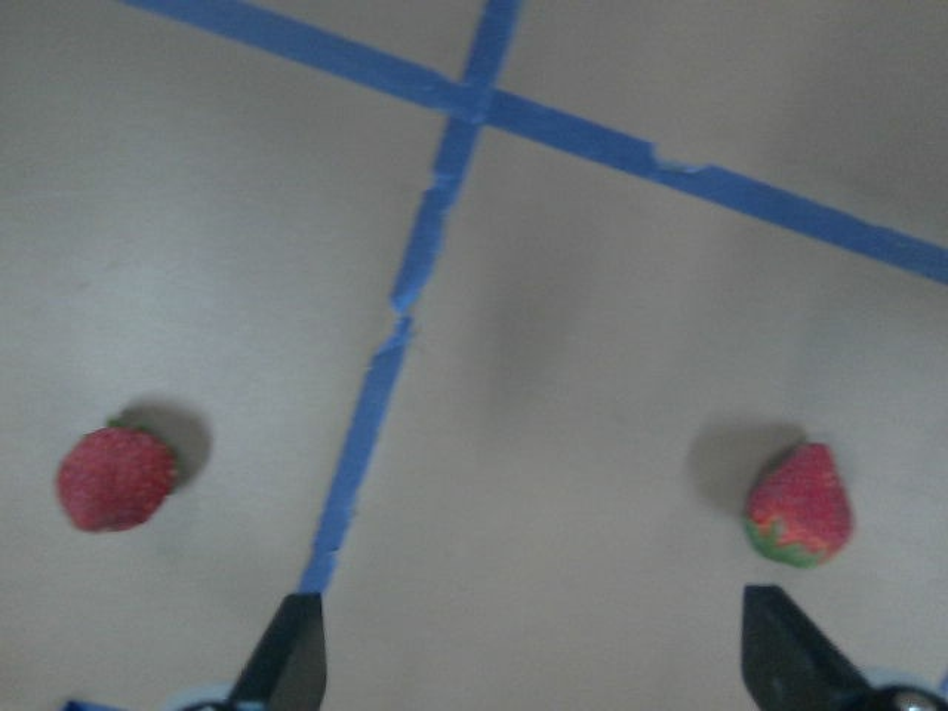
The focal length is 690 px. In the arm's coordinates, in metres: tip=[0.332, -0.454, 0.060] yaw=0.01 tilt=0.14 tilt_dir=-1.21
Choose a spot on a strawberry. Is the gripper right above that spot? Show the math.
Strawberry: pixel (797, 517)
Going straight down, the gripper lands at: (505, 487)
Gap right in the image ≈ 0.086 m
Gap up in the image ≈ -0.004 m
Image right, in the arm's axes = (cos(yaw), sin(yaw)) = (cos(0.01), sin(0.01)) = (1.000, 0.010)
Image up, in the arm's axes = (-sin(yaw), cos(yaw)) = (-0.010, 1.000)
Move = gap right × image right + gap up × image up = 0.086 × (1.000, 0.010) + (-0.004) × (-0.010, 1.000) = (0.086, -0.003) m
New position = tip + move = (0.332, -0.454) + (0.086, -0.003) = (0.418, -0.457) m
Length of the move = √(0.086² + (-0.003)²) = 0.086 m
Lined up (within 0.02 m)? 0.086 ≥ 0.02, so no
